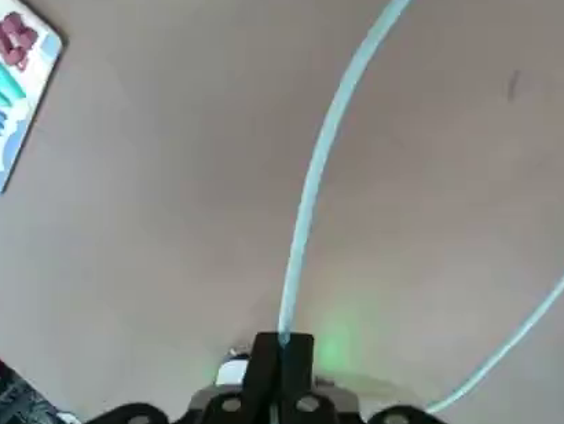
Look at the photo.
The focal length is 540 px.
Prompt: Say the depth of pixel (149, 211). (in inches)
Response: 21.1 in

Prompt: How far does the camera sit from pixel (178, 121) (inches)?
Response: 17.2 in

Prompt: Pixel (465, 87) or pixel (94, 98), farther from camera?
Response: pixel (94, 98)

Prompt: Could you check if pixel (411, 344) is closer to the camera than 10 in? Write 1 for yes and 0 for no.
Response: 0

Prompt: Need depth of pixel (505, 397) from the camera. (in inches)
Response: 19.9 in

